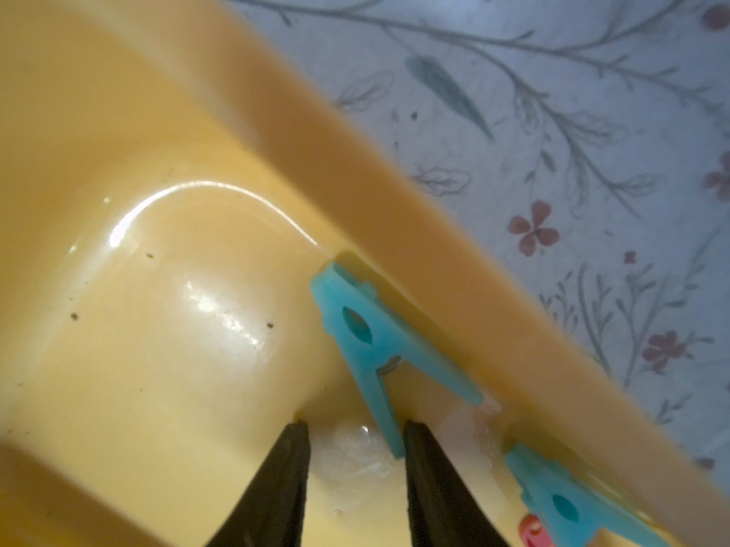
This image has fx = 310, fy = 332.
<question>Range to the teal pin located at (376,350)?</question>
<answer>79 mm</answer>
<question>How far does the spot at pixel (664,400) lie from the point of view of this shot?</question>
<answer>105 mm</answer>
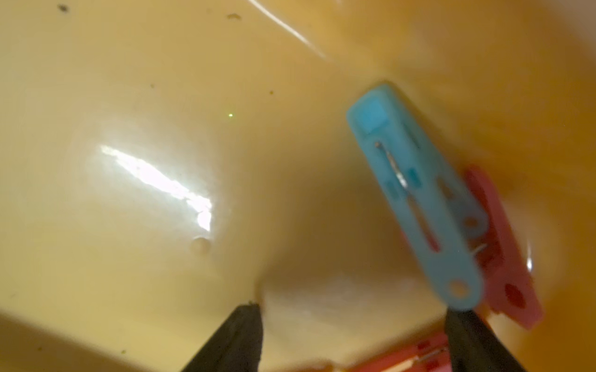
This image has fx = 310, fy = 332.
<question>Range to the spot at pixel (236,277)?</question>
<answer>109 mm</answer>
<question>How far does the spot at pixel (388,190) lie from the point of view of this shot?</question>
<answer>91 mm</answer>
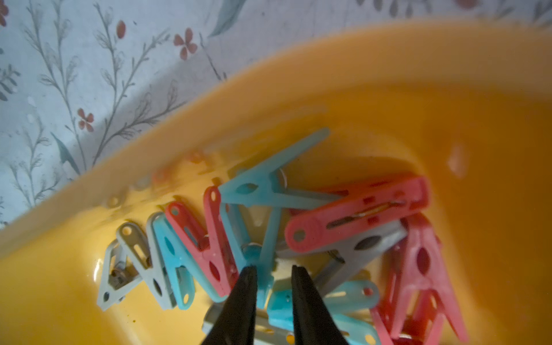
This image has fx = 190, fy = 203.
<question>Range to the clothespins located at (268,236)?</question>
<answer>95 mm</answer>
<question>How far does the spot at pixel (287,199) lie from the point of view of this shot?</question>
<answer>85 mm</answer>
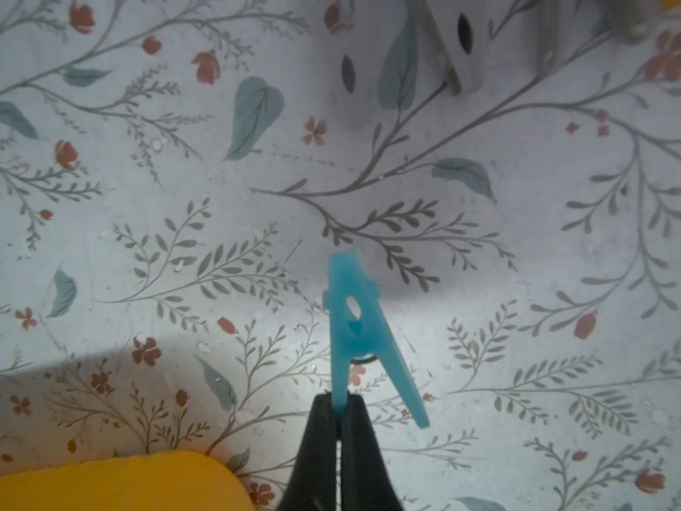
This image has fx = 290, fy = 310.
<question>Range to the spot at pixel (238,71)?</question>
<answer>113 mm</answer>
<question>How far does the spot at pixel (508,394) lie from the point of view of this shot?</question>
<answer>132 mm</answer>
